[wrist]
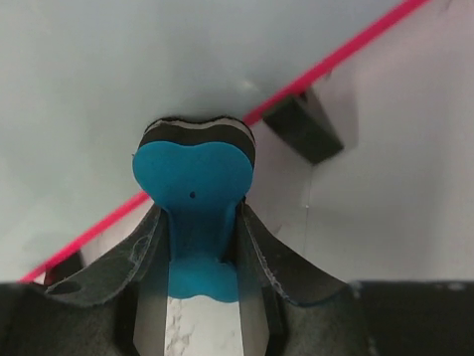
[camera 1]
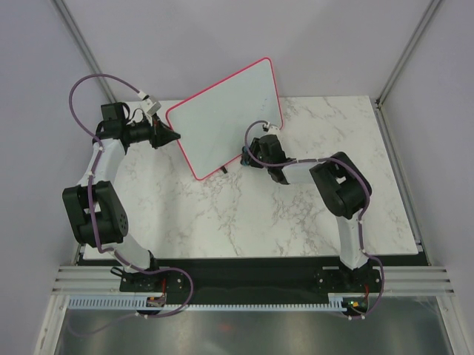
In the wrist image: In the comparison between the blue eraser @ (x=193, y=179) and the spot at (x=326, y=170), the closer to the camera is the blue eraser @ (x=193, y=179).
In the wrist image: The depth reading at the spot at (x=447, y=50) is 0.131 m.
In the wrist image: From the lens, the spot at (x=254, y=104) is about 0.138 m away.
